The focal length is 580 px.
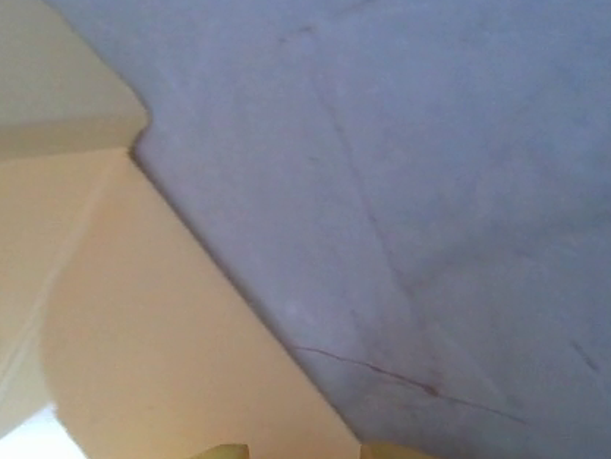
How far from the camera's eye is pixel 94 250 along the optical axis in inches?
5.02

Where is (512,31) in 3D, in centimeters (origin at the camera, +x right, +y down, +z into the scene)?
(2.5, -2.4, 7.2)

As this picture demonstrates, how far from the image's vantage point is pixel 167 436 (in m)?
0.129

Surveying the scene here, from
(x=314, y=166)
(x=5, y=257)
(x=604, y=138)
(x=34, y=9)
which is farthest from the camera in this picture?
(x=5, y=257)

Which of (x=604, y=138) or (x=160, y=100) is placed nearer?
(x=604, y=138)

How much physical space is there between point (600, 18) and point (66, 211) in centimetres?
10.9

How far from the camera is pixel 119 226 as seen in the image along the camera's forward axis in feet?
0.397

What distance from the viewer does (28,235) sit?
14.0cm

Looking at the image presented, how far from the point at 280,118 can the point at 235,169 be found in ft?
0.043

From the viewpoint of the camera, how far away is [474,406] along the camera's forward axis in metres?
0.086

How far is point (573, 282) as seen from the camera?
74 millimetres

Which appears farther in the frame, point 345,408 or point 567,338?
point 345,408

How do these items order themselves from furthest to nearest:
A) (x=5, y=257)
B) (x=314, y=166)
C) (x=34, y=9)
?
(x=5, y=257) → (x=34, y=9) → (x=314, y=166)

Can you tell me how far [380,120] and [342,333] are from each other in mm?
35

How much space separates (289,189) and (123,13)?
47mm

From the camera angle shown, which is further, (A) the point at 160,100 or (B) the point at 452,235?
(A) the point at 160,100

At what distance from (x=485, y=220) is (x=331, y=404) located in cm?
4.3

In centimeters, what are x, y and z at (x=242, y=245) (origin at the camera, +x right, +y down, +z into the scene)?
(-1.1, 0.3, 10.4)

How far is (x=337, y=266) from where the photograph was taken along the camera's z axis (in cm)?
9.4

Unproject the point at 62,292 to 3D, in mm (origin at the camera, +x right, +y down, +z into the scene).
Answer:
(-59, 15, 138)

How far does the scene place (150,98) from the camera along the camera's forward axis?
0.356 feet

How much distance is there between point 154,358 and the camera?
12.5 cm
